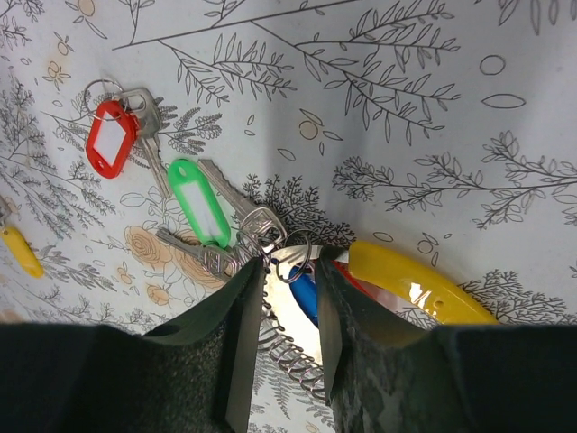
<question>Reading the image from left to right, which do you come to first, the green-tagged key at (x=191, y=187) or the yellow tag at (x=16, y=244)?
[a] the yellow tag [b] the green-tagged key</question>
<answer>a</answer>
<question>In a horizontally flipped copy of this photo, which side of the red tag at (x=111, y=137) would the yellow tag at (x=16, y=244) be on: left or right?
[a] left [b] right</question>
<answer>b</answer>
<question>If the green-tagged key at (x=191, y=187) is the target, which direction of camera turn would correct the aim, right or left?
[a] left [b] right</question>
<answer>a</answer>
